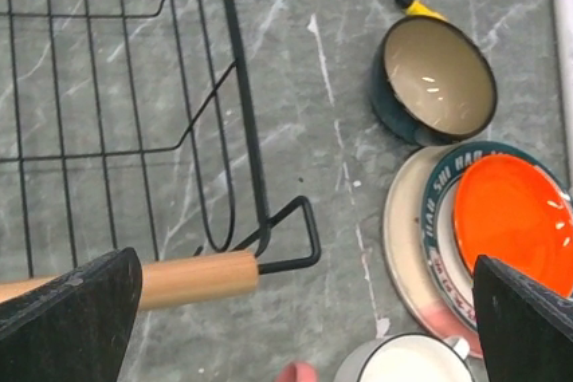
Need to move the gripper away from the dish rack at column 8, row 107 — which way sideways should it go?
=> right
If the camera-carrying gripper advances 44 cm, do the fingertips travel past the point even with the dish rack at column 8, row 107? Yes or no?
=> yes
